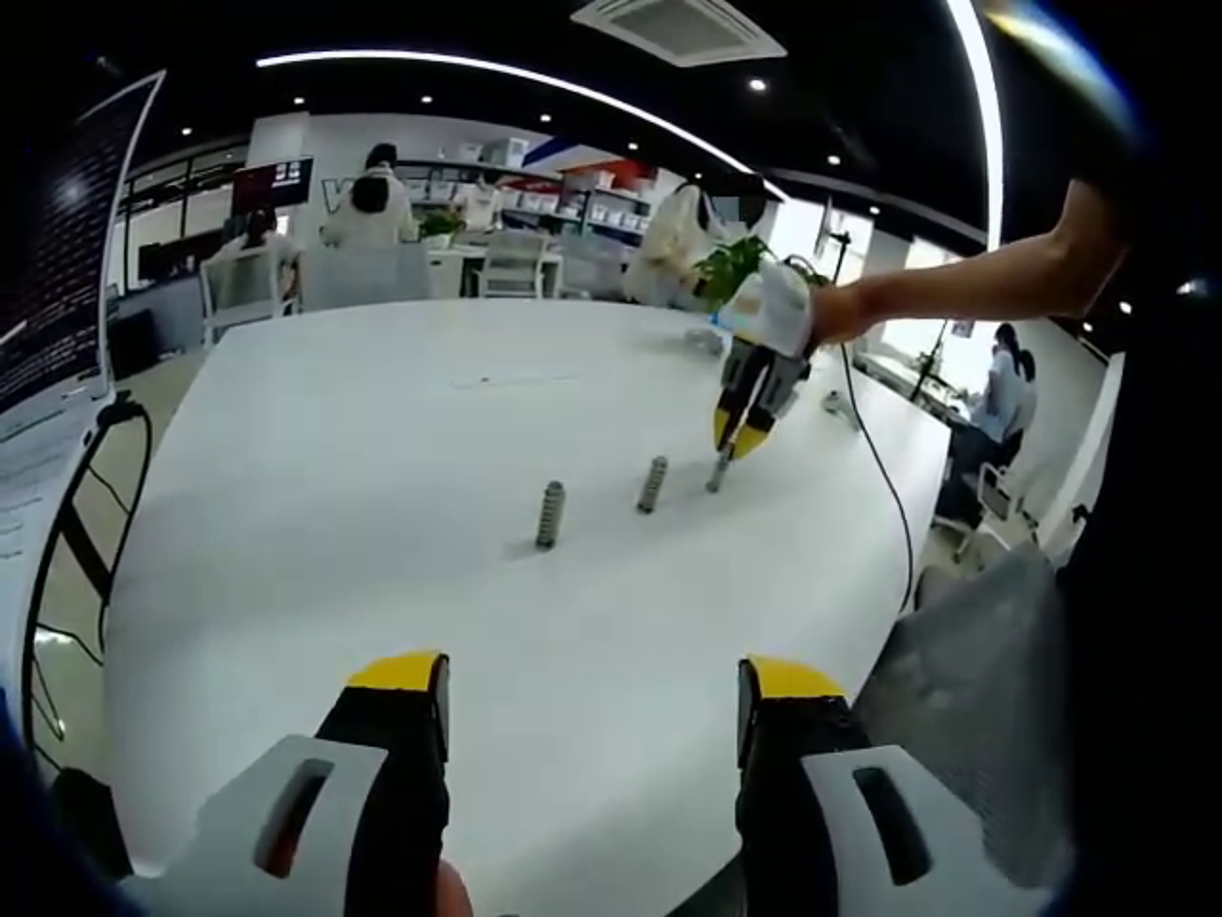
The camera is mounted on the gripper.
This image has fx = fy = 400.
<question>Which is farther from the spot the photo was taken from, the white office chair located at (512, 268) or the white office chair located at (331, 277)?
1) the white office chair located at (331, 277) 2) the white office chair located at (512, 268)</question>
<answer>2</answer>
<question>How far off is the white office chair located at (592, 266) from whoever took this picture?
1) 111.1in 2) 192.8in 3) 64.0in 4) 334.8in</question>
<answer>1</answer>
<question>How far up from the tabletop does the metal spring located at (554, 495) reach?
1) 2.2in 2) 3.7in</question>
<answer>1</answer>
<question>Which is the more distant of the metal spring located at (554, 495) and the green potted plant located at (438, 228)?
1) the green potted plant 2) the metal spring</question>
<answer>1</answer>
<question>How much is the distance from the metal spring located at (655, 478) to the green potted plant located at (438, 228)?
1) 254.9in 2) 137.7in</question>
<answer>2</answer>
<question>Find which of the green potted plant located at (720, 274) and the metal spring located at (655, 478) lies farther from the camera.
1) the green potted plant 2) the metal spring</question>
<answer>1</answer>
